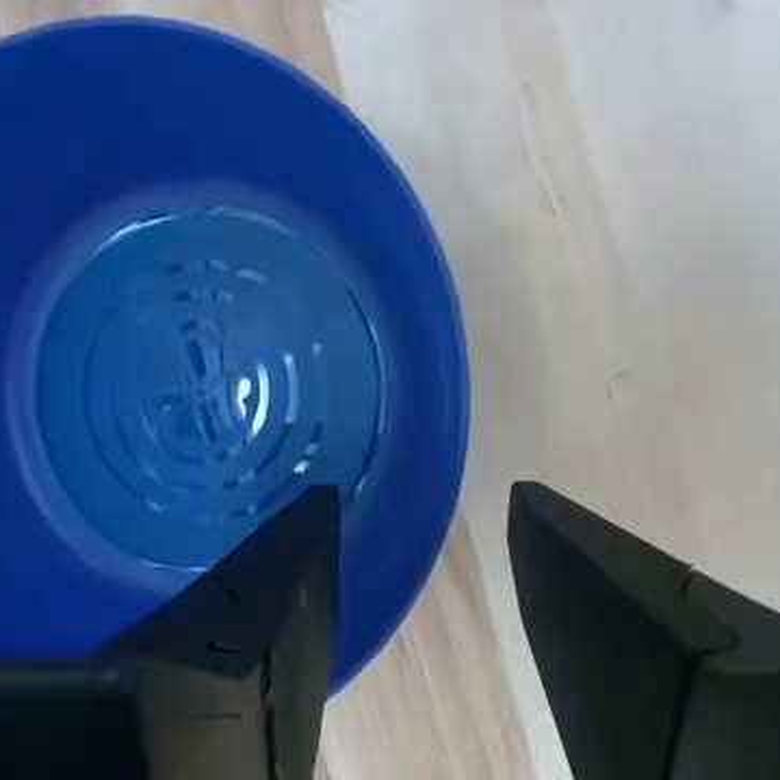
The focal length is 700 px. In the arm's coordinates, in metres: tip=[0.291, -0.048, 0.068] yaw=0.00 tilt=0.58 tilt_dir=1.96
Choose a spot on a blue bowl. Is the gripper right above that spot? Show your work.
Blue bowl: at (124, 336)
Going straight down, the gripper lands at: (461, 522)
Offset right in the image ≈ -0.073 m
Offset up in the image ≈ 0.041 m
Image right, in the arm's axes = (cos(yaw), sin(yaw)) = (cos(0.00), sin(0.00)) = (1.000, 0.000)
Image up, in the arm's axes = (-sin(yaw), cos(yaw)) = (0.000, 1.000)
Move = offset right · image right + offset up · image up = -0.073 · (1.000, 0.000) + 0.041 · (0.000, 1.000) = (-0.073, 0.041) m
New position = tip + move = (0.291, -0.048) + (-0.073, 0.041) = (0.218, -0.007) m
Distance to move = √((-0.073)² + 0.041²) = 0.084 m
Lined up (within 0.02 m)? 0.084 ≥ 0.02, so no
